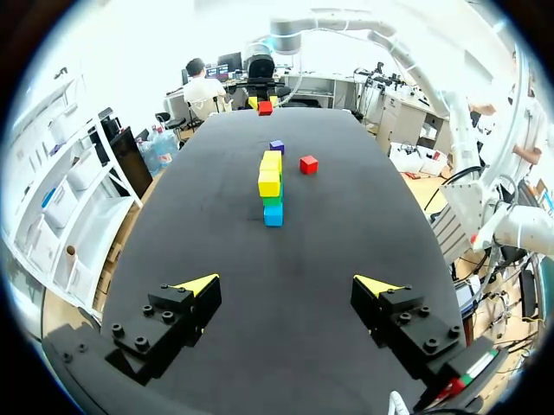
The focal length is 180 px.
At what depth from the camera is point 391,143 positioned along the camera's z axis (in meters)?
1.743

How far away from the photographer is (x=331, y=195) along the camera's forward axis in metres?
0.379

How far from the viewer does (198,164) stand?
46.7 cm

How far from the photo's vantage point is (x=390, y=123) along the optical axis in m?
1.672

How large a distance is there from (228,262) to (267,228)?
9.1 centimetres

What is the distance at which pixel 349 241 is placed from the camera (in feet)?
1.000

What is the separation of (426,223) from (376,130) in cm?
237.3

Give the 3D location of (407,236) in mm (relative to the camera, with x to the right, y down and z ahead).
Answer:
(245, 50, 306)

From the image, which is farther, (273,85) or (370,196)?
(273,85)

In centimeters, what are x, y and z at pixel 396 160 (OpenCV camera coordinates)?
(120.2, -55.8, 166.4)

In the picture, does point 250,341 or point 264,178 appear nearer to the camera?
point 250,341

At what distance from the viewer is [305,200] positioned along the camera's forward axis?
0.370 m

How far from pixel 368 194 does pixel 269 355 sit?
367mm

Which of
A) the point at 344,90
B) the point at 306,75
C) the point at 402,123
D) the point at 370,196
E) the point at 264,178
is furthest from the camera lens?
the point at 344,90

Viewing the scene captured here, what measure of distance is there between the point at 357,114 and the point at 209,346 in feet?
9.369

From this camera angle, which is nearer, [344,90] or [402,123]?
[402,123]

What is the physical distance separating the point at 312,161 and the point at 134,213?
1.859 m

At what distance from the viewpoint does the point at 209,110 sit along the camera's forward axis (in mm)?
1771

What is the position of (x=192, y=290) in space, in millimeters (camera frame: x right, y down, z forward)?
(-48, 40, 79)

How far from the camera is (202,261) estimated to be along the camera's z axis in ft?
0.916

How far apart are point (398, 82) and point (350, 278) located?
7.998 ft

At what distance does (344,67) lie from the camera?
2.067 meters

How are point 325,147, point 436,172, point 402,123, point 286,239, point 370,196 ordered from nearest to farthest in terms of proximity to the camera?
point 286,239 < point 370,196 < point 325,147 < point 402,123 < point 436,172
